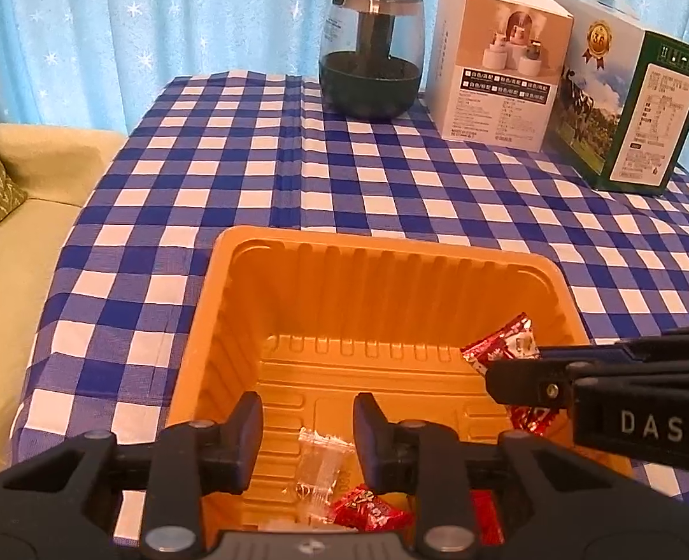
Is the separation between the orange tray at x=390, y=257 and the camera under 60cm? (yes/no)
yes
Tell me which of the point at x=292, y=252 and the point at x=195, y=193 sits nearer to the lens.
the point at x=292, y=252
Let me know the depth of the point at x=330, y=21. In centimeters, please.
49.8cm
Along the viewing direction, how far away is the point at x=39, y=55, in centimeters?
85.6cm
